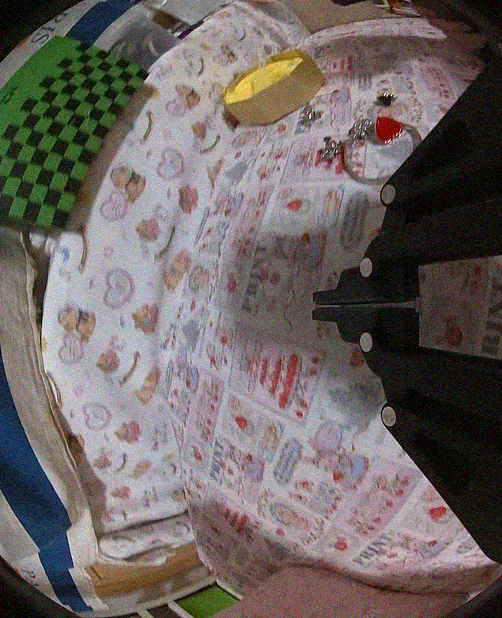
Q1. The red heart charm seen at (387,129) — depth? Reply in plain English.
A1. 12.2 centimeters.

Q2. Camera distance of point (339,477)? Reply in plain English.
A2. 12.1 centimeters.

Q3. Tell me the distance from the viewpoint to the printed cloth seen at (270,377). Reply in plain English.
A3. Somewhere near 16.1 centimeters.

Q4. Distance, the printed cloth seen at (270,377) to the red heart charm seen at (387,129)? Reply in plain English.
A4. About 21.1 centimeters apart.

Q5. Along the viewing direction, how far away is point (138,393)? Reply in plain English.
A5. About 21.9 centimeters from the camera.

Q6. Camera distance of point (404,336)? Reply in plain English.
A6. 6.3 centimeters or so.

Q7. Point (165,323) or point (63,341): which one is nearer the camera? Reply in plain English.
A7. That's point (63,341).

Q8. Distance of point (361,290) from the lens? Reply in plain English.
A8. I'd say 8.1 centimeters.

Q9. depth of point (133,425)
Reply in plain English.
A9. Looks like 21.3 centimeters.

